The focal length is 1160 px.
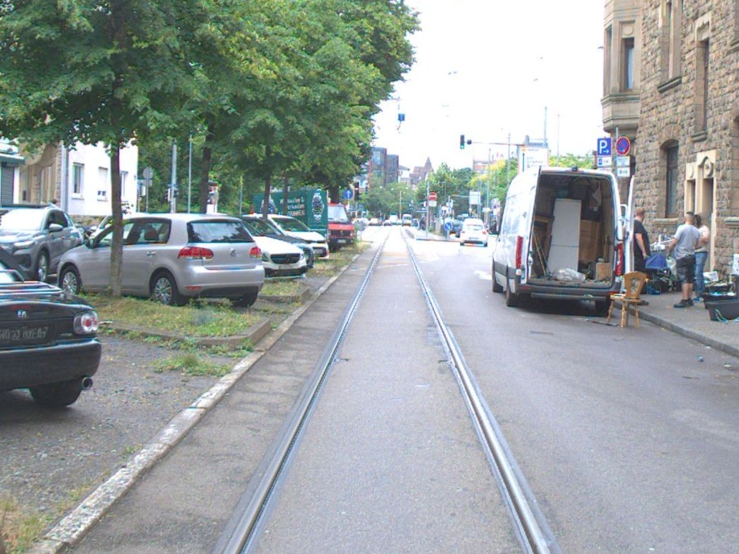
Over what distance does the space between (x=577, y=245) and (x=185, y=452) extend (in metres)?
15.7

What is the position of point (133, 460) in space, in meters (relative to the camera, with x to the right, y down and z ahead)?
(-1.44, 1.07, 7.25)

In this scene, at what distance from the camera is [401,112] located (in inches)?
2032

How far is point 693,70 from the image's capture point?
26682 millimetres

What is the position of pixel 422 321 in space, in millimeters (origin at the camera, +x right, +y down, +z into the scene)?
(827, 652, 18019)

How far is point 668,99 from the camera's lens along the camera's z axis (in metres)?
30.0

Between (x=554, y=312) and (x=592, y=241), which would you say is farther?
(x=592, y=241)

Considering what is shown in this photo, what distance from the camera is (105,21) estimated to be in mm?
15230

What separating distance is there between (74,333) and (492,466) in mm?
3074

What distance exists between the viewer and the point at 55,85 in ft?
48.7

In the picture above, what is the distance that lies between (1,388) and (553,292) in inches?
550

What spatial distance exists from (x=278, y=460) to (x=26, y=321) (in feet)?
6.53

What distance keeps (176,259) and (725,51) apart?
1279 cm

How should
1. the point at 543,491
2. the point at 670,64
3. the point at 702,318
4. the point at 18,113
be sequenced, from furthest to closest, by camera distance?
the point at 670,64 → the point at 702,318 → the point at 18,113 → the point at 543,491

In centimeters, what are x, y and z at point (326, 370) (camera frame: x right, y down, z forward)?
(-44, 91, 1202)

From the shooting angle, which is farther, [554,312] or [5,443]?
[554,312]

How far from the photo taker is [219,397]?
967 centimetres

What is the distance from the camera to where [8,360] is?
7893 millimetres

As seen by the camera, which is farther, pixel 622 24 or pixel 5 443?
pixel 622 24

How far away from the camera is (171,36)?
585 inches

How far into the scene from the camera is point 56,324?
26.4ft

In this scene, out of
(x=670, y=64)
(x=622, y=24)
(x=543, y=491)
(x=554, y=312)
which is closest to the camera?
(x=543, y=491)

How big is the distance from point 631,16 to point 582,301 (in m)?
15.6
